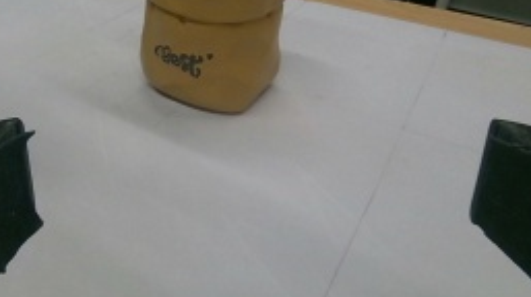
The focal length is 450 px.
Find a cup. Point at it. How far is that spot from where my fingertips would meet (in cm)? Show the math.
Where the fingertips would meet: pixel (249, 147), depth ≈ 11.2 cm
Cup: pixel (215, 29), depth ≈ 22.8 cm
Ahead = object depth - fingertip depth = 22.8 - 11.2 = 11.6 cm
Right of the fingertips ≈ -0.8 cm
Down from the fingertips ≈ -5.3 cm
Distance = √(ahead² + right² + down²) = √(11.6² + (-0.8)² + (-5.3)²) = 12.8 cm
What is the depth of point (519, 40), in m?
0.385
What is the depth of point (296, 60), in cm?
31.6
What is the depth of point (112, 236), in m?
0.191
